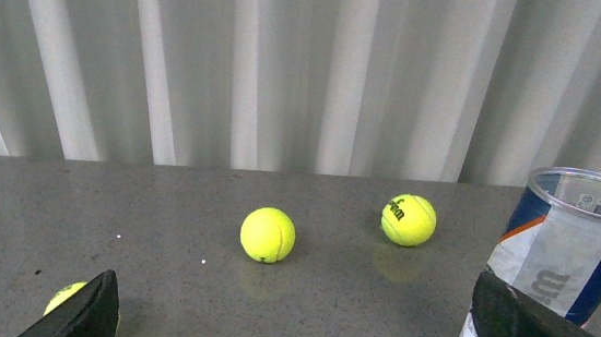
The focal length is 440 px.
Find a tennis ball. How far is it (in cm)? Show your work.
Position in the image: (267, 235)
Opposite edges: (240, 235), (295, 235)
Apparent span = 295 - 240 = 55 px
True span: about 6.5 cm
Depth = focal length * true span / apparent span = 440 * 6.5 / 55 = 52.0 cm
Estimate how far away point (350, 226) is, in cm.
61.6
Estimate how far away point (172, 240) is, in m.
0.565
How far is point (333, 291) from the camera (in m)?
0.497
